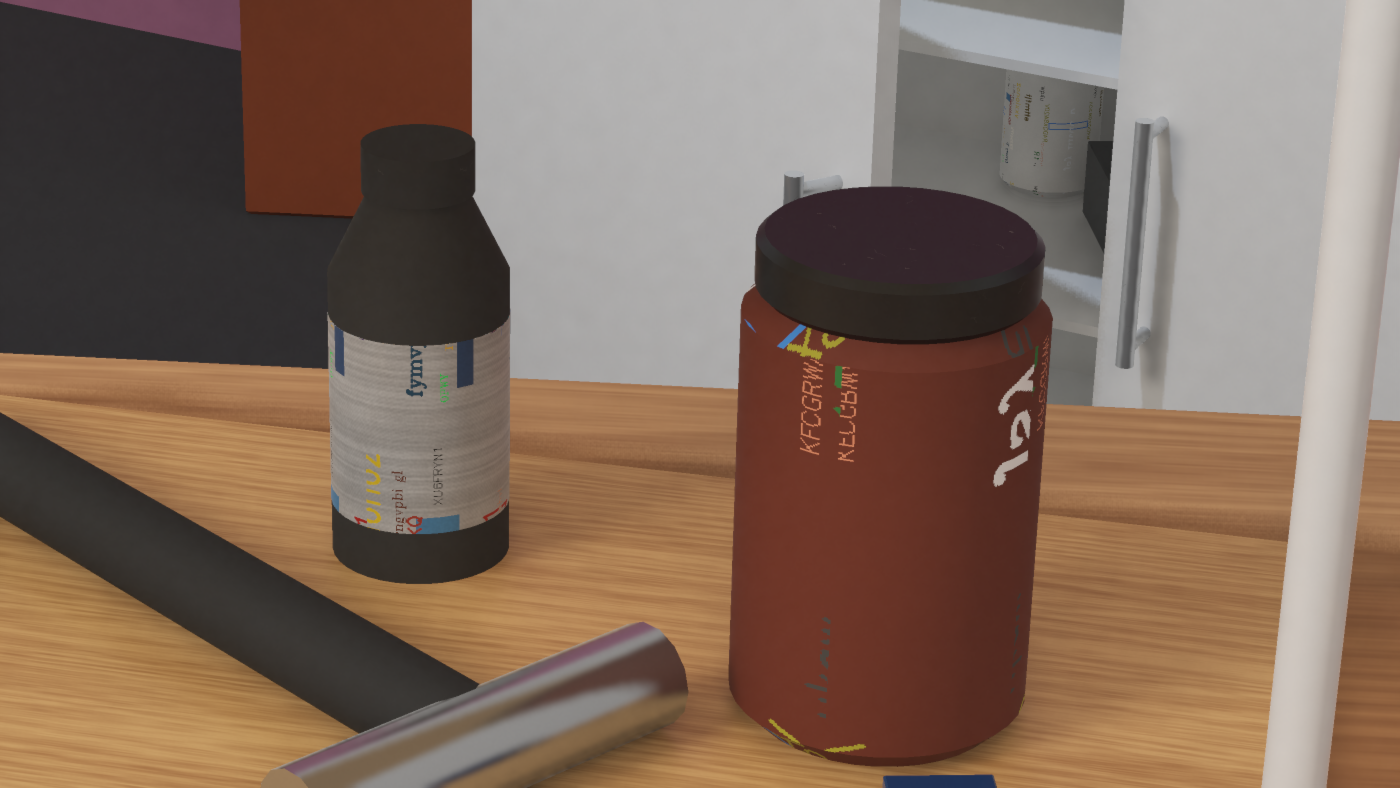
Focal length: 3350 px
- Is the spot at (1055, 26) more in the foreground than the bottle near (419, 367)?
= No
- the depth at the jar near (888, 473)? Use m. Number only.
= 0.78
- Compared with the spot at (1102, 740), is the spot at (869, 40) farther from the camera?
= Yes
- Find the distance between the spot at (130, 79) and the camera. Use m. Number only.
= 3.40
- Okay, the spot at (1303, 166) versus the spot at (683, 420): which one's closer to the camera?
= spot at (683, 420)
